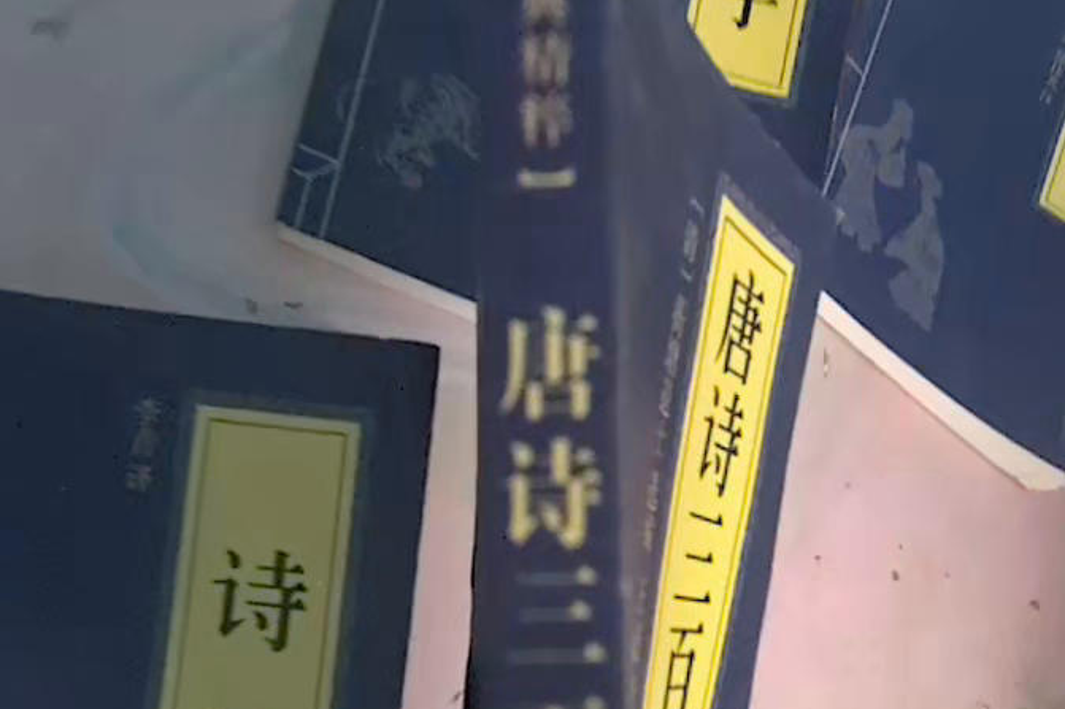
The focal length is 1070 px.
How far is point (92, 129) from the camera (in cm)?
21.8
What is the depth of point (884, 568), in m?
0.312
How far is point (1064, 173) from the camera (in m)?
0.350
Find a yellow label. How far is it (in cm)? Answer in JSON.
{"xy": [259, 579], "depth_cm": 18.8}
